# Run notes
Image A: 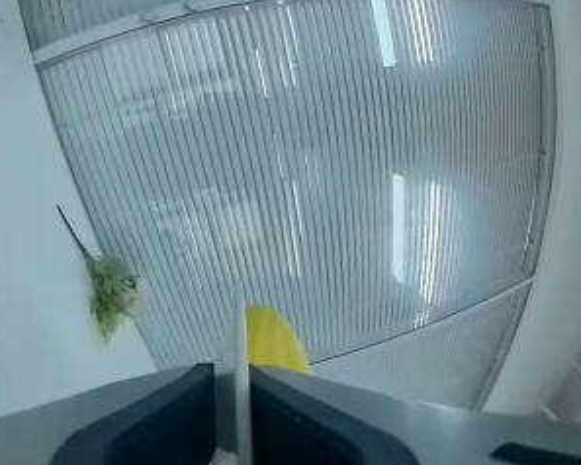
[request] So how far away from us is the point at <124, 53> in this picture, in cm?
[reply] 50.0 cm
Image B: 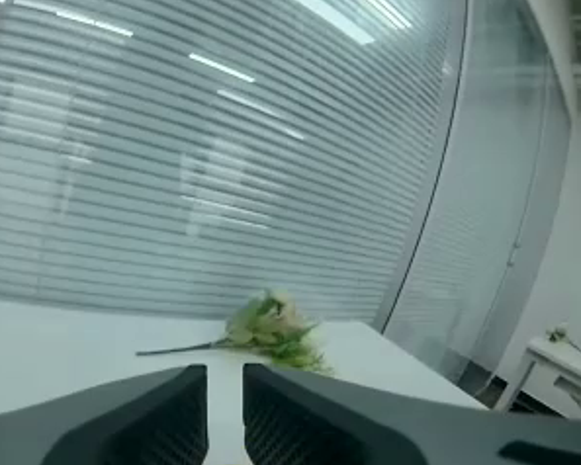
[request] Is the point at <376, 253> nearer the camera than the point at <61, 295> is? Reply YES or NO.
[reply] NO
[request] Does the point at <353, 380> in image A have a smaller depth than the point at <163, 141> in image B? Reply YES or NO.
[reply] NO
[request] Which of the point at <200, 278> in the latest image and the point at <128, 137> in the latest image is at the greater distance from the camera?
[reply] the point at <200, 278> in the latest image
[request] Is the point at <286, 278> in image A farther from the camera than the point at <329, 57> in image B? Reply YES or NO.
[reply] YES
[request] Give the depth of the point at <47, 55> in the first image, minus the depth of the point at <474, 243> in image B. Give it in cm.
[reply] -72.6 cm
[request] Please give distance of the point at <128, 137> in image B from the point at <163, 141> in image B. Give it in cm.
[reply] 5.6 cm
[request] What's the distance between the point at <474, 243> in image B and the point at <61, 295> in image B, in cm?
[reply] 135.7 cm
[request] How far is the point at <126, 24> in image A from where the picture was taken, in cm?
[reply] 46.6 cm
